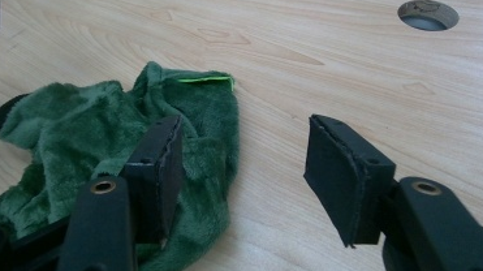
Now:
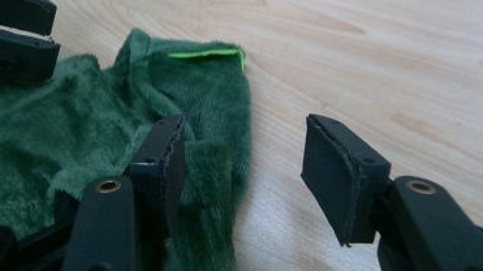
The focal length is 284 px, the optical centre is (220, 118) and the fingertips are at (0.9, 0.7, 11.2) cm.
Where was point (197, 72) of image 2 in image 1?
[199, 92]
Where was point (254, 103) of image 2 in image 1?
[241, 116]
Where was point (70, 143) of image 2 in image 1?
[106, 144]
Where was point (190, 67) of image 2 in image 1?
[194, 88]
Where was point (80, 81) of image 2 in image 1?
[110, 100]
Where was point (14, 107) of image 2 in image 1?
[64, 118]
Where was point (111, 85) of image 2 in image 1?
[133, 103]
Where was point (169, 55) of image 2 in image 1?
[178, 80]
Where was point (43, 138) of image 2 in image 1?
[86, 140]
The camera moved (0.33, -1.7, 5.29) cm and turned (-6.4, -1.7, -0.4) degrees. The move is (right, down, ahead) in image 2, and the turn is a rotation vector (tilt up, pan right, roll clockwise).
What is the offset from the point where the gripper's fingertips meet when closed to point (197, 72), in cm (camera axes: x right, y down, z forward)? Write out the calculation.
Match in image 1: (199, 92)
Lens distortion: small, but the parallax is too slight for a reliable depth
Depth ~ 14.7 cm
Right of the camera = (x - centre x) * depth / focal length = (197 - 220) * 14.7 / 284 = -1.2 cm
Down from the camera = (y - centre y) * depth / focal length = (72 - 118) * 14.7 / 284 = -2.4 cm
From the fingertips = (right, down, depth) - fingertips = (-1.2, -2.4, 14.7) - (0.9, 0.7, 11.2) = (-2.1, -3.1, 3.5) cm
If I closed now, would that point be between the fingertips? no
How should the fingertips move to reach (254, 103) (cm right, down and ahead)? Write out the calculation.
Match in image 1: (241, 116)
Lens distortion: small
With the camera's turn undone = (241, 116) rotated by (6.4, 1.7, 0.4) degrees = (250, 84)
Parallax in y = 84 - 103 = -19 px
Pixels from centre = 84 - 118 = -34 px
Depth = (focal length * move down - pixels from centre * move ahead) / parallax = (284 * (-1.7) - (-34) * 5.29) / (-19) = (-482.8 - (-179.86)) / (-19) = -302.94 / (-19) = 15.9 cm
Right of the camera = (x - centre x) * depth / focal length = (254 - 220) * 15.9 / 284 = 1.9 cm
Down from the camera = (y - centre y) * depth / focal length = (103 - 118) * 15.9 / 284 = -0.8 cm
From the fingertips = (right, down, depth) - fingertips = (1.9, -0.8, 15.9) - (0.9, 0.7, 11.2) = (1.0, -1.5, 4.7) cm
If I closed now, would that point be between the fingertips? no
